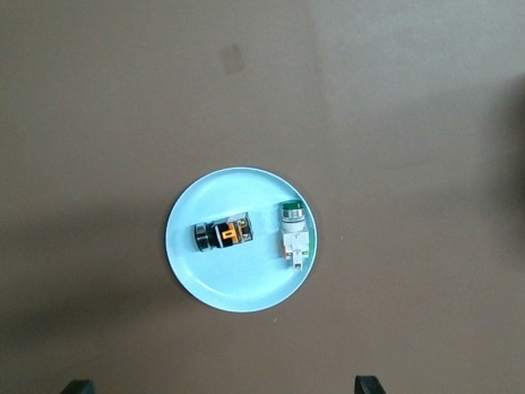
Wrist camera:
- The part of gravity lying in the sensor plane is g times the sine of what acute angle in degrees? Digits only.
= 11
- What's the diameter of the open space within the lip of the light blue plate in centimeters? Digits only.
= 17.1
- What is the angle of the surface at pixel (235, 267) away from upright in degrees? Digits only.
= 88
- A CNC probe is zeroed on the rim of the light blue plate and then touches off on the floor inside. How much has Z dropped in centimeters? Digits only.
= 1.3
